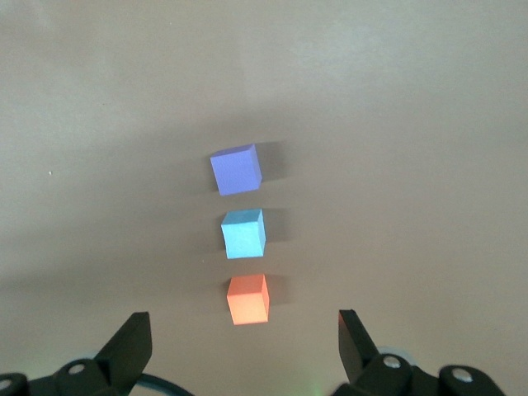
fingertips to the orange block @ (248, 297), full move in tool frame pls left 15 mm, down 152 mm and forward 368 mm
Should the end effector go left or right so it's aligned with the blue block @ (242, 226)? left
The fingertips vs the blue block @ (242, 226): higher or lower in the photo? lower
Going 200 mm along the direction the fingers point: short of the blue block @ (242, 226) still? yes
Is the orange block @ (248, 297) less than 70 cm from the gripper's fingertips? yes
